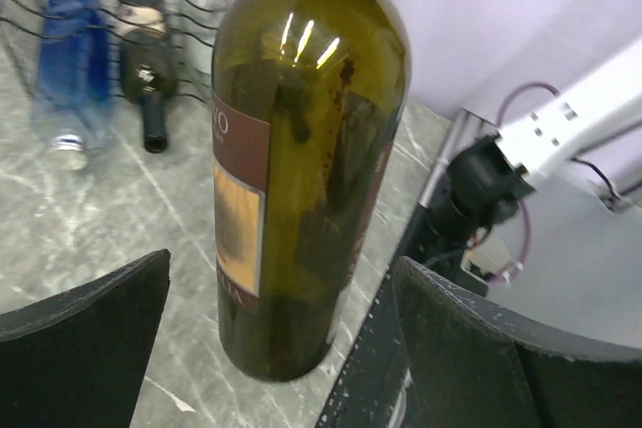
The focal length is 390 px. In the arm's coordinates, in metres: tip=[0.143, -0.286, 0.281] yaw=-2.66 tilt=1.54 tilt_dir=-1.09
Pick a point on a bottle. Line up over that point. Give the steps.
Bottle: pixel (311, 55)
Where the gripper would land: (267, 292)
Error right in the picture ≈ -0.006 m, after correcting for the viewing angle (in raw pixels, the point is right of the landing spot)
Error up in the picture ≈ 0.034 m
Picture right, in the arm's axes = (cos(yaw), sin(yaw)) = (cos(-2.66), sin(-2.66)) = (-0.886, -0.463)
Picture up, in the arm's axes = (-sin(yaw), cos(yaw)) = (0.463, -0.886)
Move = error right × picture right + error up × picture up = -0.006 × (-0.886, -0.463) + 0.034 × (0.463, -0.886) = (0.021, -0.027) m
New position = tip + move = (0.143, -0.286) + (0.021, -0.027) = (0.164, -0.313) m
Length of the move = √(0.021² + (-0.027)²) = 0.034 m
Already lined up (within 0.02 m)? 0.034 ≥ 0.02, so no
